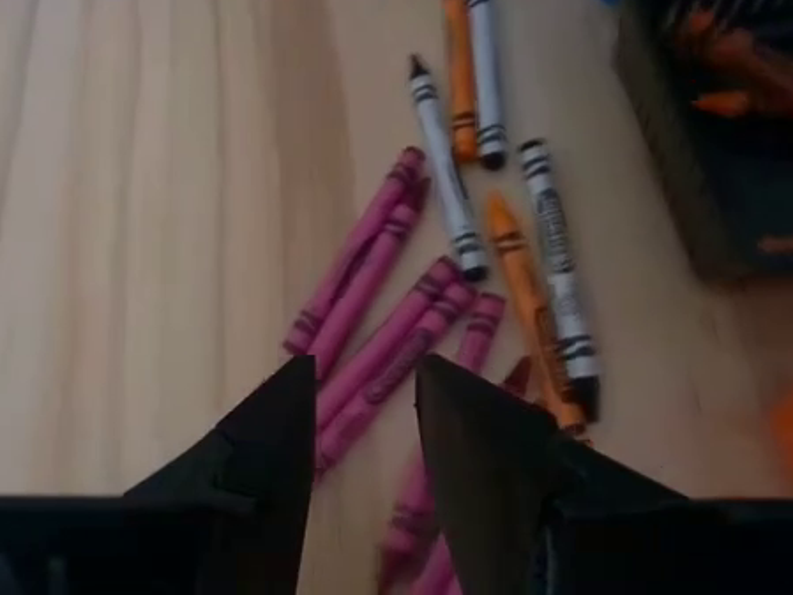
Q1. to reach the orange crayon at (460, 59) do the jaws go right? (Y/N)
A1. Y.

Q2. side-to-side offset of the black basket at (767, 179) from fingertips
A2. Right 13 cm.

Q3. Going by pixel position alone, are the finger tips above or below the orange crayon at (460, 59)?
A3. Below.

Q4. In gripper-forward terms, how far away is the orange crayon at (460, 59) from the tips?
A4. About 13 cm.

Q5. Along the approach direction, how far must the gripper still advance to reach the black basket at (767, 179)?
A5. About 8 cm.

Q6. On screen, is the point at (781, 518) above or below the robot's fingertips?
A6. Below.

